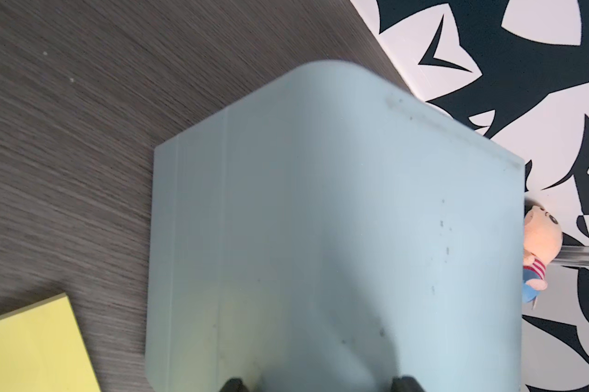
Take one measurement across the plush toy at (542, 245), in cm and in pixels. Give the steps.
Physical span ≈ 13.9 cm
Endpoints: (541, 290), (543, 208)
Span in pixels = sqrt((543 - 541)^2 + (290 - 208)^2) = 82 px
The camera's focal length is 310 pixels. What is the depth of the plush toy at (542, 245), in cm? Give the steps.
Depth = focal length * physical span / span in pixels = 310 * 13.9 / 82 = 52.5 cm
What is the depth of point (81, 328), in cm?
17.5
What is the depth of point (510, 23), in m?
0.330
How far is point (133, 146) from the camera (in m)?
0.192
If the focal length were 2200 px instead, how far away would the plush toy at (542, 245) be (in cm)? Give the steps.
Depth = focal length * physical span / span in pixels = 2200 * 13.9 / 82 = 372.9 cm
